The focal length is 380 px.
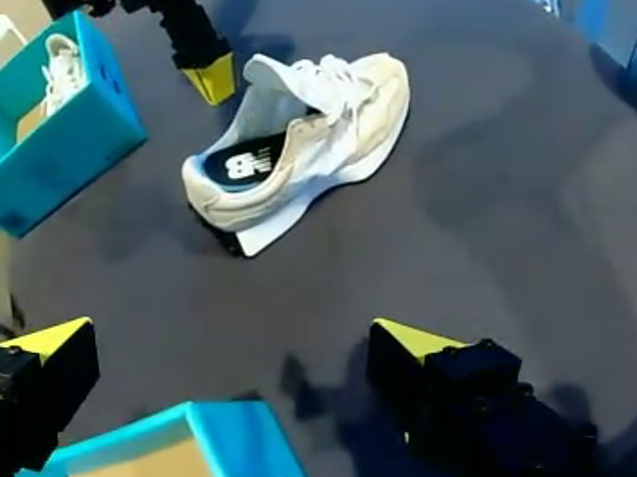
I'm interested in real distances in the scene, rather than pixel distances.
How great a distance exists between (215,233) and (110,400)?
244 mm

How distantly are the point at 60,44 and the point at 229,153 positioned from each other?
1.690 ft

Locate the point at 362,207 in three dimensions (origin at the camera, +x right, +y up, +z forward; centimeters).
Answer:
(4.8, 3.2, 40.7)

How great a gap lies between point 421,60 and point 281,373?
420 mm

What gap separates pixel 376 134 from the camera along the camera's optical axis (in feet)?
1.249

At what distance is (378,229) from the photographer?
395 mm

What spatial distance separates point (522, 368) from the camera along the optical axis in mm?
310

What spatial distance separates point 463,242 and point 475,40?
29.8 cm

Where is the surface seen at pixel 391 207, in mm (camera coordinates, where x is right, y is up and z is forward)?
(78, 31, 400)

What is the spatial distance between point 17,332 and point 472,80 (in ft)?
2.435

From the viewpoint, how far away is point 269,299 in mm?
390

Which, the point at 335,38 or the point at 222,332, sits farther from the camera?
the point at 335,38

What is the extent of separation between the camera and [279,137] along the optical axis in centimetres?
37.8

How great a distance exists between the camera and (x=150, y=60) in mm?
605

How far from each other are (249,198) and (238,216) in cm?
2.5

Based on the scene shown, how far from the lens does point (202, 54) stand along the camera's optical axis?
0.771ft

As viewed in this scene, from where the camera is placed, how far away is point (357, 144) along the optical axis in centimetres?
37.5

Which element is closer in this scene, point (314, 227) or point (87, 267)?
point (314, 227)

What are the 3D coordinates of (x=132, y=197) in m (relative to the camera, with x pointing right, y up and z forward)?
(-0.259, 0.054, 0.484)

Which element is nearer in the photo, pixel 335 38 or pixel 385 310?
pixel 385 310

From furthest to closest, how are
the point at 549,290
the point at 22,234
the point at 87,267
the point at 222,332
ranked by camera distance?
the point at 22,234 → the point at 87,267 → the point at 222,332 → the point at 549,290

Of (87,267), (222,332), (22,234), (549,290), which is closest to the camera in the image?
(549,290)

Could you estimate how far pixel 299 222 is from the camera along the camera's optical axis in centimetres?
41.6
